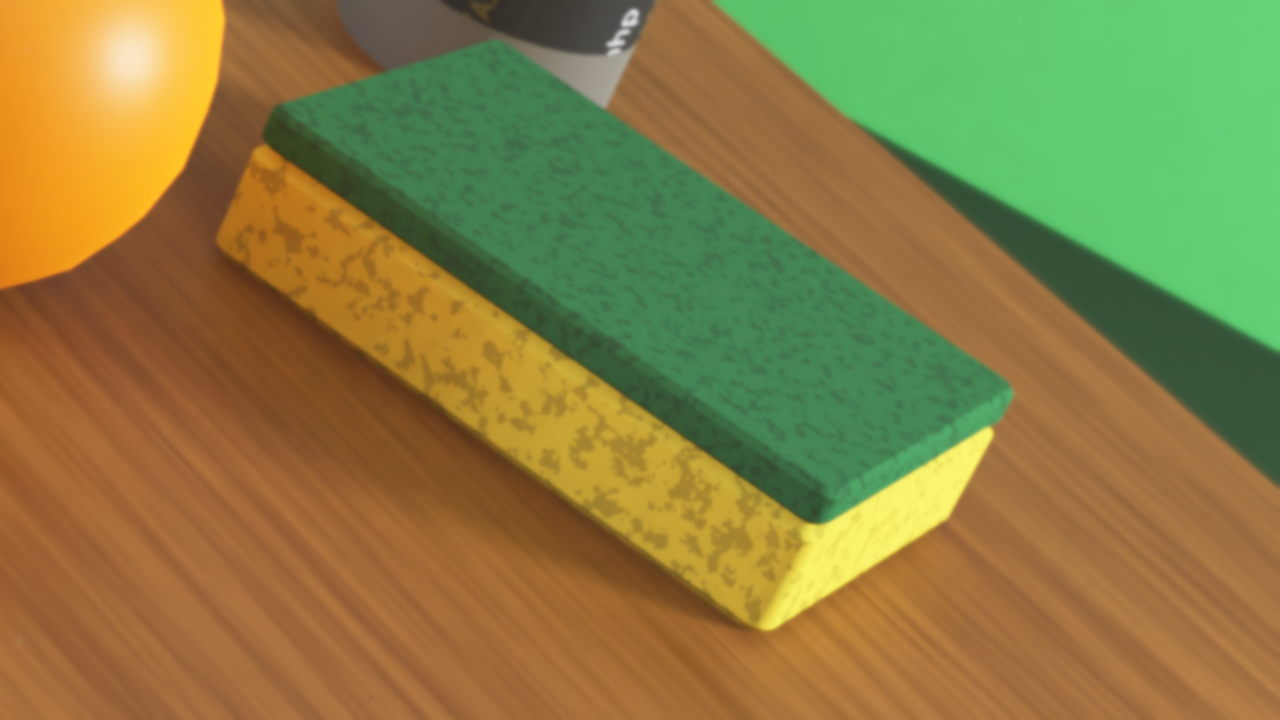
Query: From where this photo was taken, how far away is the spot at pixel (311,182)? I need it in millimetres.
Result: 529
Query: Find which of the spot at pixel (1133,202) and the spot at pixel (363,514) lies farther from the camera.
Result: spot at pixel (1133,202)
Query: What distance is the sponge at (614,325) from the camera at? I need it in millimetres.
Result: 515
Query: camera to the spot at pixel (700,222) distance pls
I need it in millimetres.
Result: 555
Query: For this image, determine the depth of the spot at pixel (692,47). I need it in millimetres.
Result: 679
Query: please estimate depth for the spot at pixel (1087,460)
I need it in millimetres.
Result: 603
Query: Find the distance between the spot at pixel (99,382) and the camera. I need it in millimetres.
Result: 497
